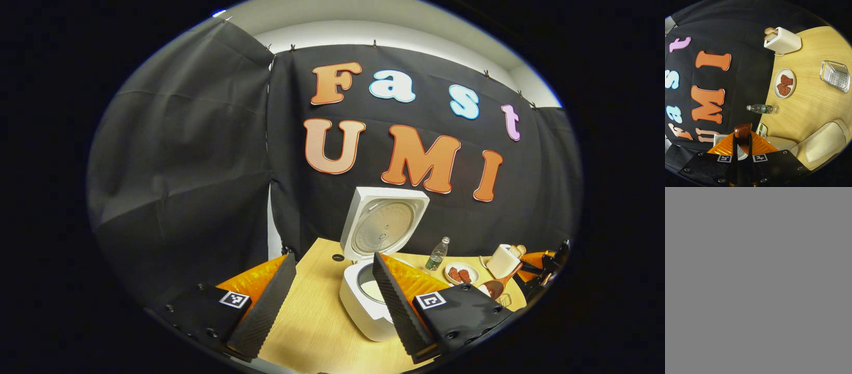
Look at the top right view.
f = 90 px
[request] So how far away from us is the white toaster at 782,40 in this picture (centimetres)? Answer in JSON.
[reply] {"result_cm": 32.2}
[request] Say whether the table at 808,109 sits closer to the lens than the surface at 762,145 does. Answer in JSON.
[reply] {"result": false}
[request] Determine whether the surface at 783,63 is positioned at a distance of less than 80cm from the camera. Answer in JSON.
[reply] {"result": true}
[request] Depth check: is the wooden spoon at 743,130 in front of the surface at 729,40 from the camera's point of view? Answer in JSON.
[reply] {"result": true}
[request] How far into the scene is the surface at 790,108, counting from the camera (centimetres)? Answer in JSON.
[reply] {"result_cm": 46.2}
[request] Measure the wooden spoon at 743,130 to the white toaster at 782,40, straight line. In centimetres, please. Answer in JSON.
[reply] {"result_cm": 44.0}
